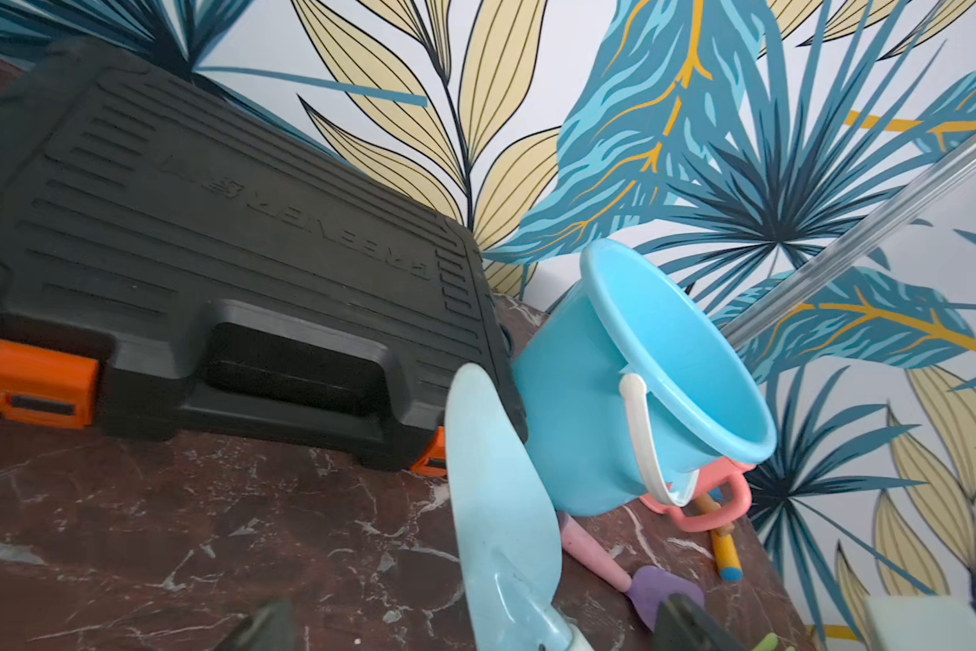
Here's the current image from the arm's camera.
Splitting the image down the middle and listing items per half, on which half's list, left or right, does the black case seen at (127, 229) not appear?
right

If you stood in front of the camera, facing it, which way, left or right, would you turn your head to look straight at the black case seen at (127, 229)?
right

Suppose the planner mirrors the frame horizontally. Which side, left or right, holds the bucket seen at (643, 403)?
left

